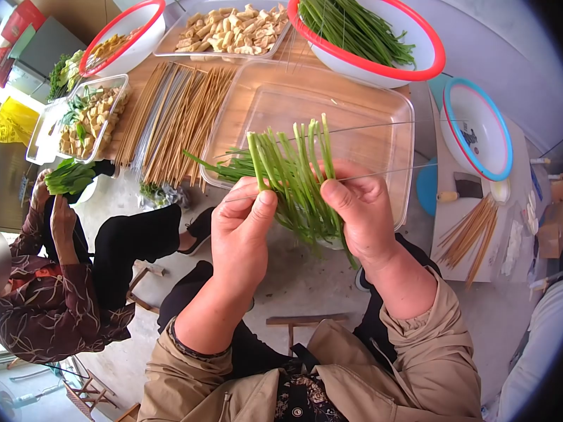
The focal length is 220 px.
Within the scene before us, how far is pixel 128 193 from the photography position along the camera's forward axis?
3.006 ft

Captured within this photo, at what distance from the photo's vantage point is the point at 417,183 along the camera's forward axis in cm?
77.9

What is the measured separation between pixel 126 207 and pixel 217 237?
100.9 centimetres

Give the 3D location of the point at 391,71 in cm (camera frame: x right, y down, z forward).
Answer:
(20.0, -23.8, 28.5)

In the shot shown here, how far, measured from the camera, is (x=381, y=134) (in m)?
0.39

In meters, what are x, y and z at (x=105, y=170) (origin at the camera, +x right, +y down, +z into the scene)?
(-0.765, -0.173, 0.703)

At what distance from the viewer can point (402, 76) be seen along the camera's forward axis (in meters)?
0.29

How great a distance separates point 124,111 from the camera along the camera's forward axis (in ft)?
1.44

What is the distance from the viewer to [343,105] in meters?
0.40

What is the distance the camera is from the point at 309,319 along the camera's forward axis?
2.621 feet

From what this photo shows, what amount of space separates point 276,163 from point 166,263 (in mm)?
907

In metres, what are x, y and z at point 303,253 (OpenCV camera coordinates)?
(0.088, 0.165, 0.838)

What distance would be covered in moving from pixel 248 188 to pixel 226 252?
0.07 m

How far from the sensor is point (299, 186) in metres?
0.21

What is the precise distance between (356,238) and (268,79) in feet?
1.30

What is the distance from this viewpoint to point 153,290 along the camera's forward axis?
842mm
